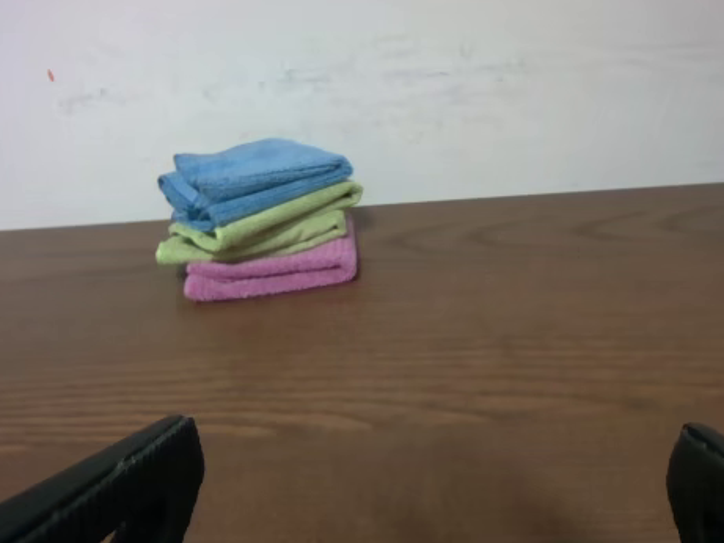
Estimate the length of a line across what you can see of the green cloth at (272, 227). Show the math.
Actual size: about 17.9 cm
Edge pixels: (155, 256), (343, 211)
Size in pixels = sqrt((343 - 155)^2 + (256 - 211)^2) = 193 px
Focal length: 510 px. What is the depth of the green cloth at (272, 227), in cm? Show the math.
Distance from the camera = focal length * actual size / size in pixels = 510 * 17.9 / 193 = 47.3 cm
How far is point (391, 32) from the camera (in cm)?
58.2
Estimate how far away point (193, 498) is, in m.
0.10
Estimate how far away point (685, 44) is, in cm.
58.5
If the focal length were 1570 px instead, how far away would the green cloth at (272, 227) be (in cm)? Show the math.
Distance from the camera = focal length * actual size / size in pixels = 1570 * 17.9 / 193 = 145.6 cm
